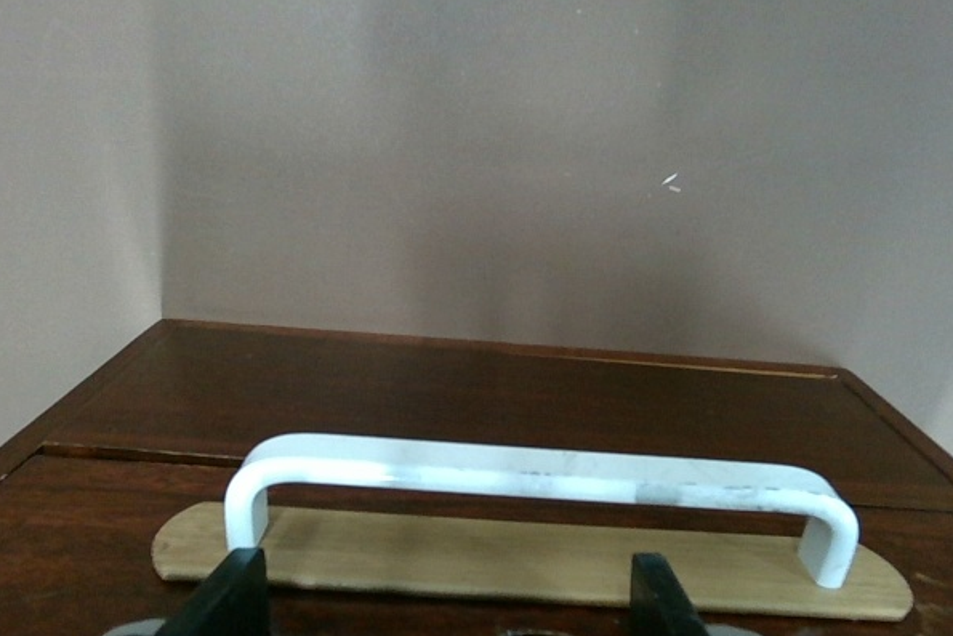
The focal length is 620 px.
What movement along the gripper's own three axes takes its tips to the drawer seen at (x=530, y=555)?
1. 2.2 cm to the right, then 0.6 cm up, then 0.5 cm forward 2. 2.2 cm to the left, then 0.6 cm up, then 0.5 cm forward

1

